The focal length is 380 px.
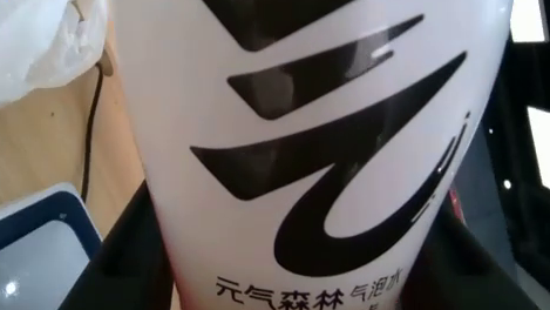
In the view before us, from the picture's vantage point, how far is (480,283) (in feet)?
0.258

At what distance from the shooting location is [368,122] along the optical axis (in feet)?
0.190

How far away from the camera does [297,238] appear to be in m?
0.067

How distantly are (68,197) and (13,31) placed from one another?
13.6cm

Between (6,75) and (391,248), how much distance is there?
0.237 meters

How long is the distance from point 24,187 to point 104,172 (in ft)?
0.362

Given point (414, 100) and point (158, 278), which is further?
point (158, 278)

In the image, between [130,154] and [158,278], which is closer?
[158,278]

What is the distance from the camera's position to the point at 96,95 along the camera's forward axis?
0.399m

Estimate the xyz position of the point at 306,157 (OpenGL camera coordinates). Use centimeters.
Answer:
(0.5, -0.1, -5.9)

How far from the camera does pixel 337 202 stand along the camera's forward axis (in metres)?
0.064

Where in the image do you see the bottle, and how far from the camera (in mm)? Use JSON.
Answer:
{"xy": [313, 140], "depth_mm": 58}

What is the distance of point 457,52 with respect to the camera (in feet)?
0.185

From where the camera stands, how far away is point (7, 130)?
26.2 cm

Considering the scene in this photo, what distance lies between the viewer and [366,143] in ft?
0.195

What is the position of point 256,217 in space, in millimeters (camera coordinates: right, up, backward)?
(-3, -11, -65)

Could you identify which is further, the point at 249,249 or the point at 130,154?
the point at 130,154
